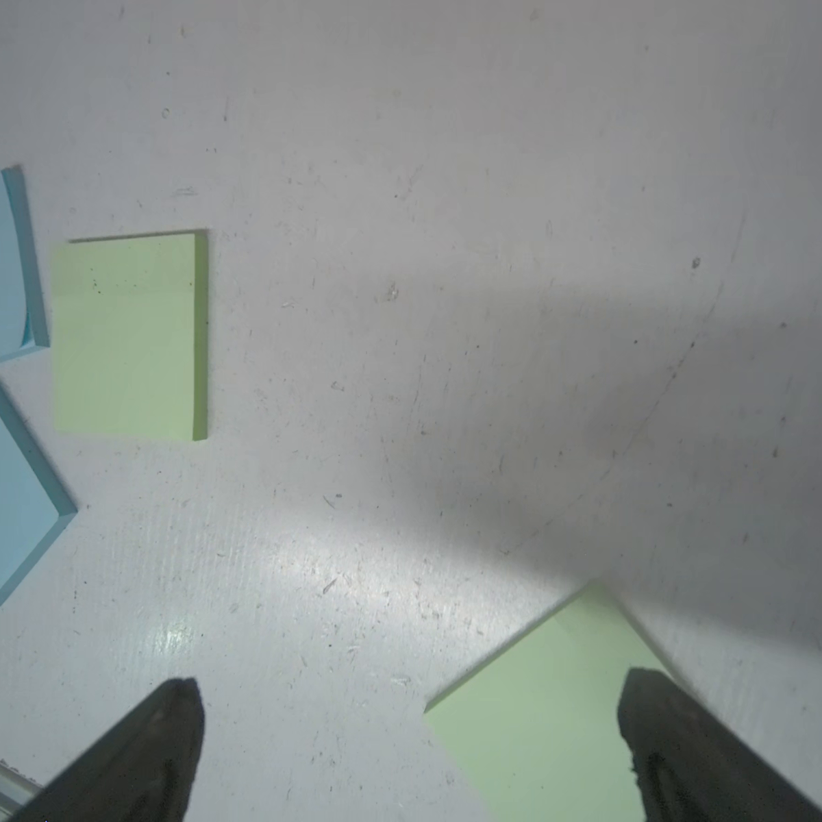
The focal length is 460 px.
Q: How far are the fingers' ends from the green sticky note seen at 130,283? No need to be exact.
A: Around 18 cm to the green sticky note seen at 130,283.
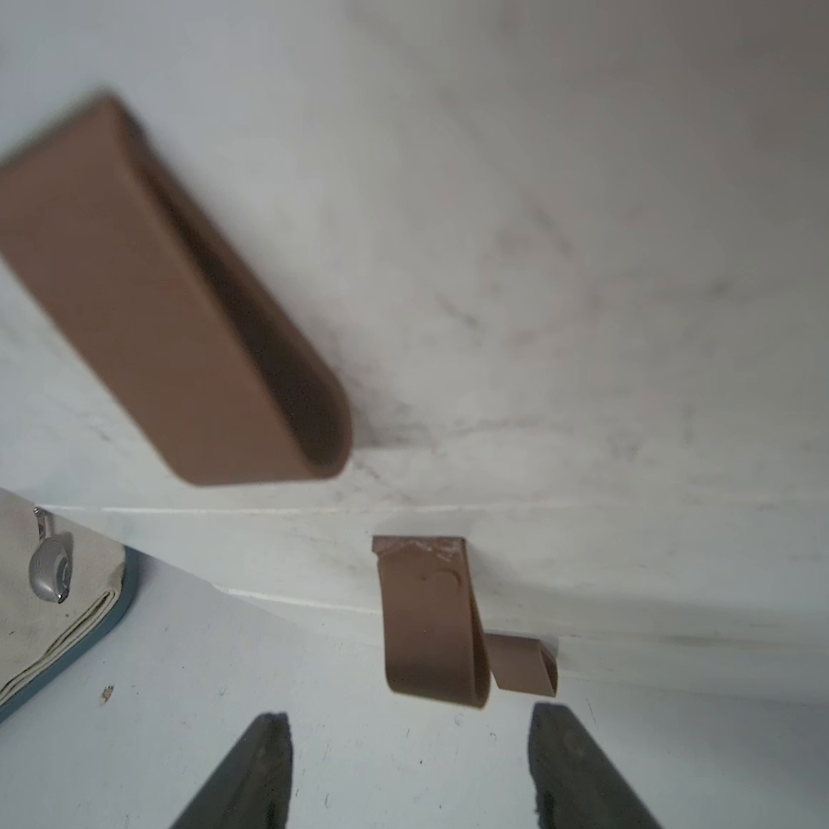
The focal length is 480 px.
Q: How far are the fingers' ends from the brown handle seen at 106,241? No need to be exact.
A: Around 9 cm to the brown handle seen at 106,241.
